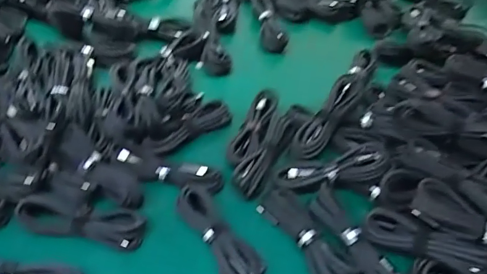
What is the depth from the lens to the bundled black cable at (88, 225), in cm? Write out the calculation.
Edges: (16, 207), (144, 233)
True size parallel to the image plane ≈ 11.6 cm
Size in pixels = sqrt((144 - 16)^2 + (233 - 207)^2) = 131 px
Focal length ≈ 410 px
Distance = focal length * true size / size in pixels = 410 * 11.6 / 131 = 36.3 cm
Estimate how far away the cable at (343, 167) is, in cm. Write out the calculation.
Edges: (276, 184), (388, 156)
True size parallel to the image plane ≈ 11.4 cm
Size in pixels = sqrt((388 - 276)^2 + (184 - 156)^2) = 115 px
Distance = focal length * true size / size in pixels = 410 * 11.4 / 115 = 40.6 cm
